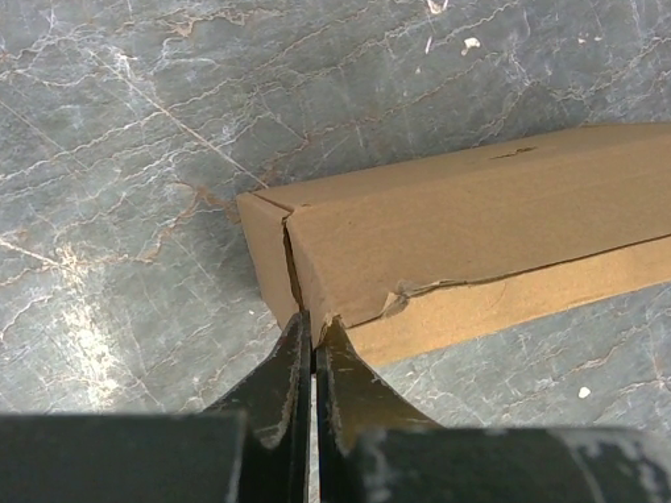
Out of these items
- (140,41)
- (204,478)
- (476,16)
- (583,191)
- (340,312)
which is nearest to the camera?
(204,478)

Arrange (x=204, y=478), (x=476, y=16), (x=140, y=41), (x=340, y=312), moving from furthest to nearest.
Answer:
(x=476, y=16)
(x=140, y=41)
(x=340, y=312)
(x=204, y=478)

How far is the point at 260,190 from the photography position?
23.1 centimetres

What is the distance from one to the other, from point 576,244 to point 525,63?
14.1 centimetres

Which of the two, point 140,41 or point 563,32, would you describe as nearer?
point 140,41

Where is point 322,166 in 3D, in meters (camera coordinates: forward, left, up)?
(0.239, 0.006, 0.039)

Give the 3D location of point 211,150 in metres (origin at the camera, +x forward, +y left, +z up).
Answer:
(0.224, 0.054, 0.044)

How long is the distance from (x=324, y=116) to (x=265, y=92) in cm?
2.9

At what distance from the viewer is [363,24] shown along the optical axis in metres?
0.237

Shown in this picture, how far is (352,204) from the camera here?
0.538ft

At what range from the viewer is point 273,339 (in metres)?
0.241

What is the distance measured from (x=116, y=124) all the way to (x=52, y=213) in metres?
0.045

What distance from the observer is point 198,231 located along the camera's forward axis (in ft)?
0.740

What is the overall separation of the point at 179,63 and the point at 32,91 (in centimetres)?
5.9

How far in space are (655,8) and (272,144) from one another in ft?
0.733

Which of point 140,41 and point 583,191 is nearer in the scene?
point 583,191

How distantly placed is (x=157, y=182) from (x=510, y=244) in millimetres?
145

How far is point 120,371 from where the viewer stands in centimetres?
22.2

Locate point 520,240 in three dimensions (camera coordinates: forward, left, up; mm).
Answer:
(158, -56, 3)

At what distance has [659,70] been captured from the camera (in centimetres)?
28.8

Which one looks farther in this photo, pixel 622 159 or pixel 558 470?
pixel 622 159

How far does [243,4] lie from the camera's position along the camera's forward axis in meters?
0.221

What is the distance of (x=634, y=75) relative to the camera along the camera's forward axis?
283 mm
